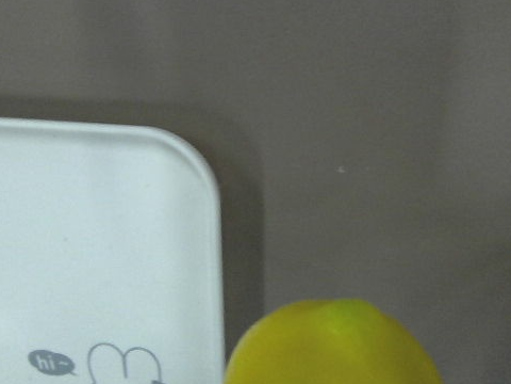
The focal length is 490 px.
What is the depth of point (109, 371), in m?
0.263
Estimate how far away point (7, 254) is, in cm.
25.6
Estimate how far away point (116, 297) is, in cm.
24.9
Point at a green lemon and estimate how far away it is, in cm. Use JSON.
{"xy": [317, 351], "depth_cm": 13.1}
